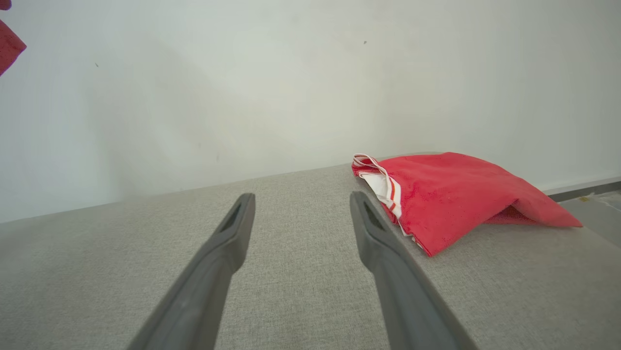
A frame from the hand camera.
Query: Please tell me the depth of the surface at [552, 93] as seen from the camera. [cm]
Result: Measured from the camera, the surface at [552, 93] is 59.2 cm away.
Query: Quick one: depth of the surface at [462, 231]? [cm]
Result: The distance between the lens and the surface at [462, 231] is 21.9 cm.
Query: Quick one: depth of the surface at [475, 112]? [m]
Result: The depth of the surface at [475, 112] is 0.598 m.
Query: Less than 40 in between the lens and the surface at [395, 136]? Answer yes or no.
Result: Yes
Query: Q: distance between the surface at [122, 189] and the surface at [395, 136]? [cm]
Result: Measured in 3D, the distance from the surface at [122, 189] to the surface at [395, 136] is 71.7 cm.
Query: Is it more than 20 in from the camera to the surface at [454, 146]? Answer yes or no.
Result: Yes
